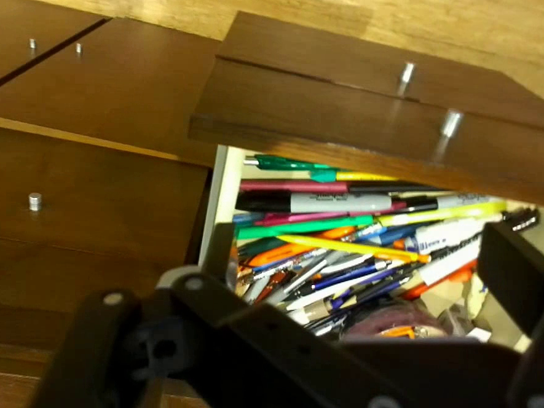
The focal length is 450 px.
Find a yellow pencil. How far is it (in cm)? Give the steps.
Position in the image: (390, 253)
Edge pixels: (278, 236), (427, 259)
Size in the image = √((427 - 278)² + (259 - 236)²) = 151 px
Real size ≈ 14.1 cm
Distance from the camera = focal length × real size / size in the image = 450 × 14.1 / 151 = 42.0 cm
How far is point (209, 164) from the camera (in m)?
0.666
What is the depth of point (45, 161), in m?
0.590
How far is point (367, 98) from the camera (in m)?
0.353
